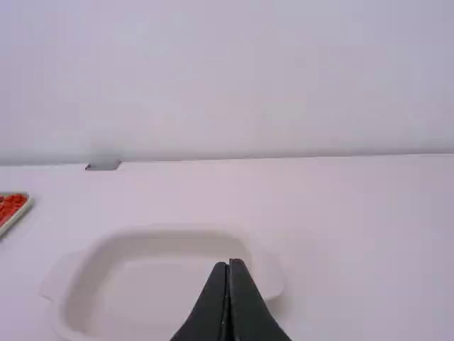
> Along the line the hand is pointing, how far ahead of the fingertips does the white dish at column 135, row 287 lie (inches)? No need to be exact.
6 in
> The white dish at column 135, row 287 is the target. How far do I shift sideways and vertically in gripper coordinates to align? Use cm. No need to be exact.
11 cm left and 18 cm down
